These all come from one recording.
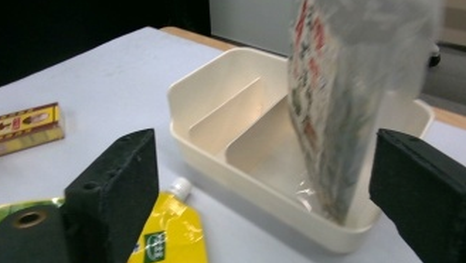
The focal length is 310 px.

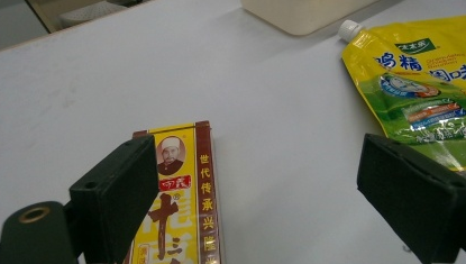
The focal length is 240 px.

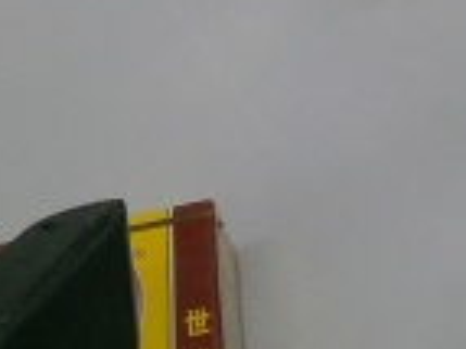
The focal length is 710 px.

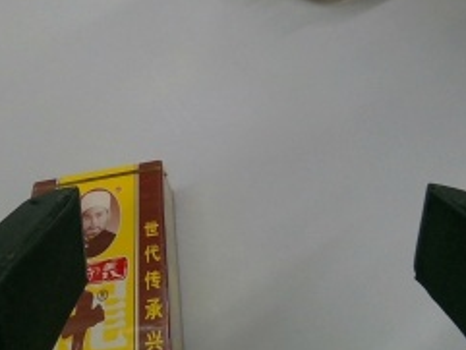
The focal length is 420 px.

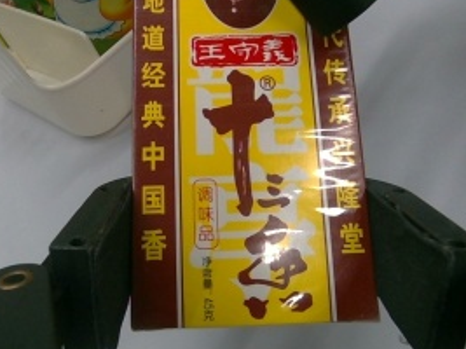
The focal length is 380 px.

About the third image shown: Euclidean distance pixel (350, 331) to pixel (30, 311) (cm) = 11
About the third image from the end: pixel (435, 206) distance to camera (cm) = 19
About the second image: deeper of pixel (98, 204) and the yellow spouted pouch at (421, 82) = yellow spouted pouch at (421, 82)
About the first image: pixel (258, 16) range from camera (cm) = 164
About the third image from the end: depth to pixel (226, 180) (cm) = 22
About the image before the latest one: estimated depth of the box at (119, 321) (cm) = 14
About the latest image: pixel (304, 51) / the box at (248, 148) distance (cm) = 3
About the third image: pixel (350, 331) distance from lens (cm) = 17
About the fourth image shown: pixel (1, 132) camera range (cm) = 24
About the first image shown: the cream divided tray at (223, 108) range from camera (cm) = 34
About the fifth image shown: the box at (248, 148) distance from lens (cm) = 9
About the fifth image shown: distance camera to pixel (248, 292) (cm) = 8
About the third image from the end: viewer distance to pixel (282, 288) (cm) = 19
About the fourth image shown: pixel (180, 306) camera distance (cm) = 16
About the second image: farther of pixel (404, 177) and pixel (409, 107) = pixel (409, 107)
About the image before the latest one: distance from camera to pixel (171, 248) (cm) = 17
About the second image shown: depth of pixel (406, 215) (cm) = 7
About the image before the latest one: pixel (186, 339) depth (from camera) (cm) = 16
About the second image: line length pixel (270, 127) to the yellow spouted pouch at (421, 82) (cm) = 13
